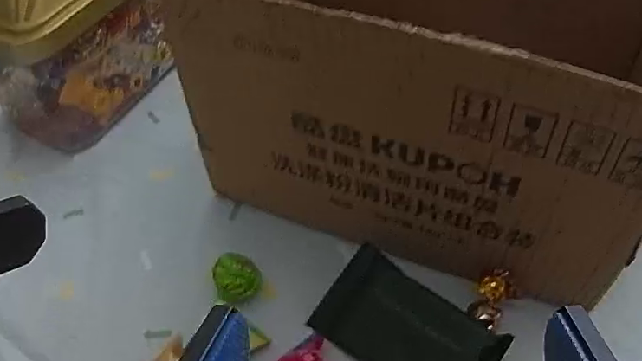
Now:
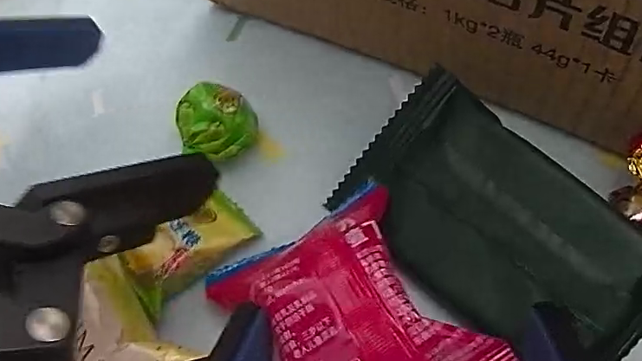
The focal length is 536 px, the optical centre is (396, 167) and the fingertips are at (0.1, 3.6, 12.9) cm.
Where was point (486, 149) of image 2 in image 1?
[395, 288]
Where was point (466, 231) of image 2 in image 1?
[388, 332]
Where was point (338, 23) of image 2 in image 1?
[305, 213]
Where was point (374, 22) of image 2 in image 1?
[327, 214]
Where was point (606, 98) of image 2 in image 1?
[462, 252]
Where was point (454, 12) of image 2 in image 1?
[374, 211]
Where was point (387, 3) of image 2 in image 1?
[335, 205]
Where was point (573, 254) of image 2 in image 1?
[446, 340]
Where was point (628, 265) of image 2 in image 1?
[476, 343]
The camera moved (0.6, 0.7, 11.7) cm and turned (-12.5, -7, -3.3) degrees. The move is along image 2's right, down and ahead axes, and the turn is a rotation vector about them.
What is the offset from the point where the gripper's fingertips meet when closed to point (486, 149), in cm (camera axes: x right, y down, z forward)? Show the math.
Same point in image 1: (395, 288)
Lens distortion: small
Without the rotation = (395, 288) rotated by (12.5, 7, 3.3) degrees = (457, 171)
Shift in x = 457 - 486 = -29 px
Pixels from centre = 457 - 396 = 61 px
Depth = (focal length × move right - pixels from centre × move ahead) / shift = (536 × 0.6 - 61 × 11.7) / (-29) = (321.6 - 713.7) / (-29) = -392.1 / (-29) = 13.5 cm
Right of the camera = (x - centre x) × depth / focal length = (486 - 396) × 13.5 / 536 = 2.3 cm
Down from the camera = (y - centre y) × depth / focal length = (149 - 167) × 13.5 / 536 = -0.5 cm
Offset = (right, down, depth) - fingertips = (2.3, -0.5, 13.5) - (0.1, 3.6, 12.9) = (2.2, -4.1, 0.6) cm
Between the fingers? no
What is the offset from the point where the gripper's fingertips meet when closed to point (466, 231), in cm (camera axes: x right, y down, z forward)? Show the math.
Same point in image 1: (388, 332)
Lens distortion: small
Without the rotation = (388, 332) rotated by (12.5, 7, 3.3) degrees = (447, 212)
Shift in x = 447 - 466 = -19 px
Pixels from centre = 447 - 396 = 51 px
Depth = (focal length × move right - pixels from centre × move ahead) / shift = (536 × 0.6 - 51 × 11.7) / (-19) = (321.6 - 596.7) / (-19) = -275.1 / (-19) = 14.5 cm
Right of the camera = (x - centre x) × depth / focal length = (466 - 396) × 14.5 / 536 = 1.9 cm
Down from the camera = (y - centre y) × depth / focal length = (231 - 167) × 14.5 / 536 = 1.7 cm
Offset = (right, down, depth) - fingertips = (1.9, 1.7, 14.5) - (0.1, 3.6, 12.9) = (1.8, -1.9, 1.6) cm
Between the fingers? no
